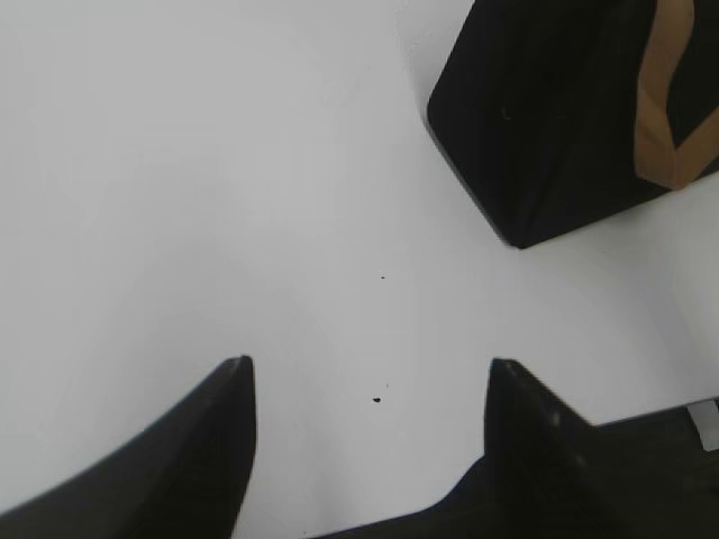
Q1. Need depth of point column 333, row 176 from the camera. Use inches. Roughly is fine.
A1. about 18 in

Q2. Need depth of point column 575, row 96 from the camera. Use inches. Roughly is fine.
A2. about 13 in

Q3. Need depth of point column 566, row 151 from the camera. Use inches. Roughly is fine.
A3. about 14 in

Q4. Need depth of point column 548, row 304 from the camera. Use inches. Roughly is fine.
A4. about 16 in

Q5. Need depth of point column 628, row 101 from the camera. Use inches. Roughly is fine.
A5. about 13 in

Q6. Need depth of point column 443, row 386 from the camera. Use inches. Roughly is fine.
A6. about 15 in

